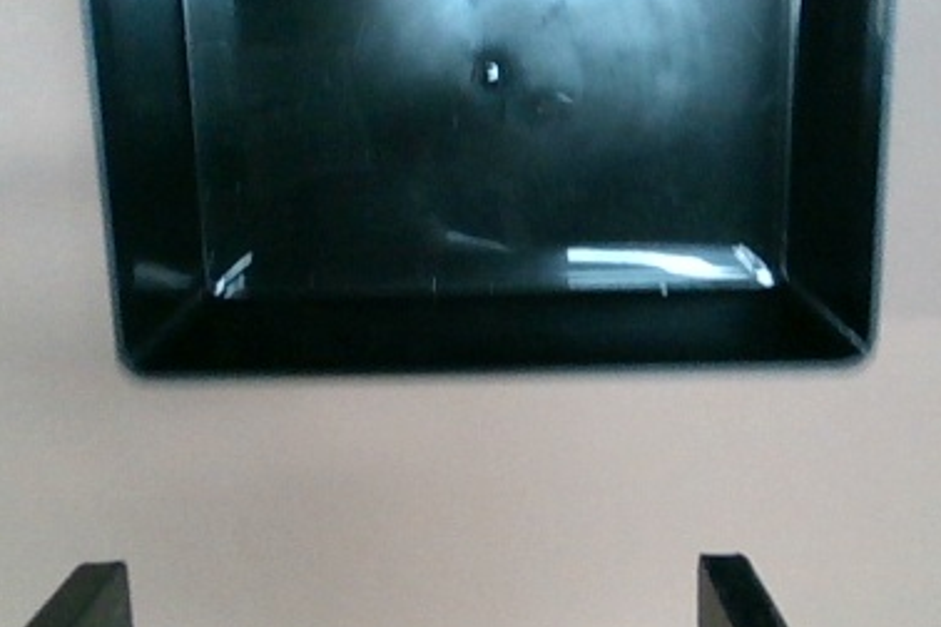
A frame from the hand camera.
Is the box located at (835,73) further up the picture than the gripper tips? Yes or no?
yes
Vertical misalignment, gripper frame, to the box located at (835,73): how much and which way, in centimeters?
up 9.6 centimeters
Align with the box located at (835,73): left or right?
right
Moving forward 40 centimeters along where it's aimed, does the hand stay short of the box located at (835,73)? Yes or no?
no
